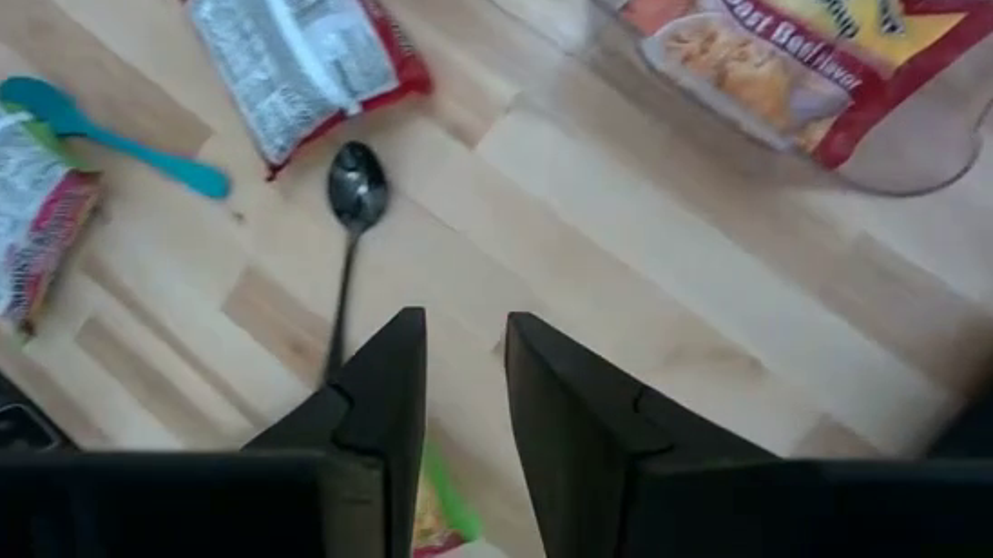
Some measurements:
Question: Which would be the incorrect pick if the instruction was 'take the one on the left in this view', the black spoon located at (359, 185) or the red ramen packet located at (785, 31)?
Answer: The red ramen packet.

Question: Measuring x from the photo's centre, increasing to the left, is the red ramen packet located at (785, 31)'s horizontal error positive or negative?
Answer: Negative.

